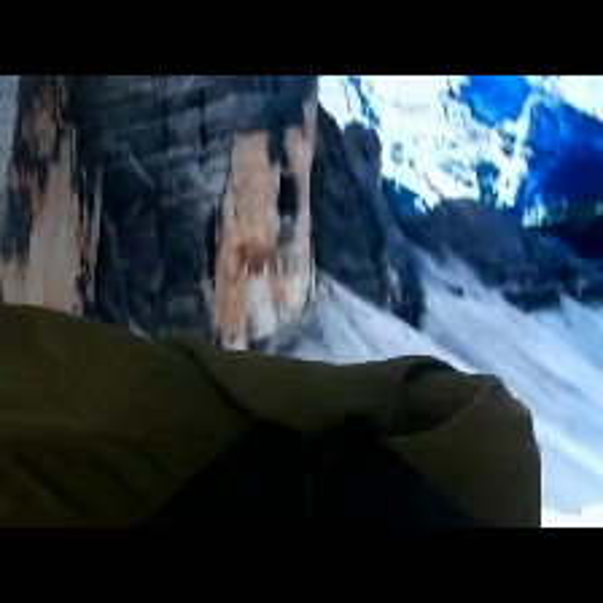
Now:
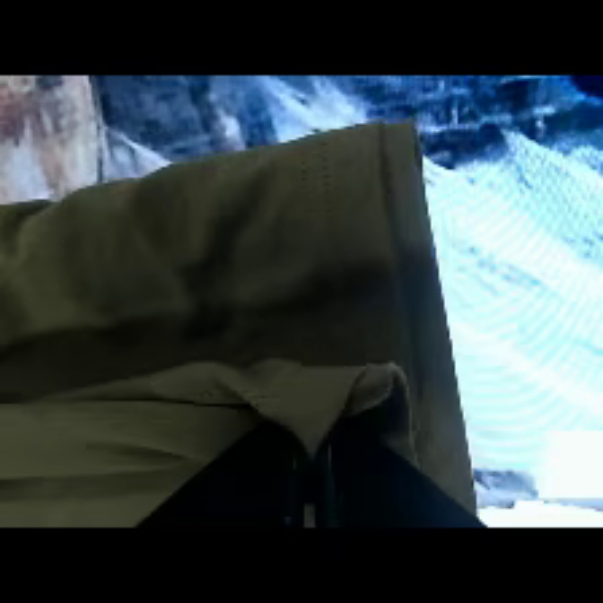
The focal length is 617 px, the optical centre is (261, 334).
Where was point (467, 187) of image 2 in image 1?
[534, 327]
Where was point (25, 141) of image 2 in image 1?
[266, 280]
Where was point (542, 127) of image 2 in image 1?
[578, 299]
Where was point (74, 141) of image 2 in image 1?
[296, 282]
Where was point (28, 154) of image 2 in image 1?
[266, 287]
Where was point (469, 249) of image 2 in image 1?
[535, 362]
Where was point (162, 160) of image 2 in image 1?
[351, 297]
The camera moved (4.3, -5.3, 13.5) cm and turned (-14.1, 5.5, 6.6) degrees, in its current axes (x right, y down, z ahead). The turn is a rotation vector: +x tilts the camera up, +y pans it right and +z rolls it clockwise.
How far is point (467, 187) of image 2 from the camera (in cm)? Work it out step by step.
Same point in image 1: (534, 327)
Lens distortion: small
Without the rotation = (534, 327) rotated by (14.1, -5.5, -6.6) degrees = (464, 146)
Disparity in y = 146 - 187 = -41 px
Pixels from centre = 146 - 334 = -188 px
Depth = (focal length · move down - pixels from centre · move ahead) / disparity = (617 · (-5.3) - (-188) · 13.5) / (-41) = (-3270.1 - (-2538)) / (-41) = -732.1 / (-41) = 17.9 cm
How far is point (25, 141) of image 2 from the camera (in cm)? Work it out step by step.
Same point in image 1: (266, 280)
Lens distortion: small
Without the rotation = (266, 280) rotated by (14.1, -5.5, -6.6) degrees = (189, 123)
Disparity in x = 189 - 25 = 164 px
Pixels from centre = 189 - 261 = -72 px
Depth = (focal length · move right - pixels from centre · move ahead) / disparity = (617 · 4.3 - (-72) · 13.5) / 164 = (2653.1 - (-972)) / 164 = 3625.1 / 164 = 22.1 cm
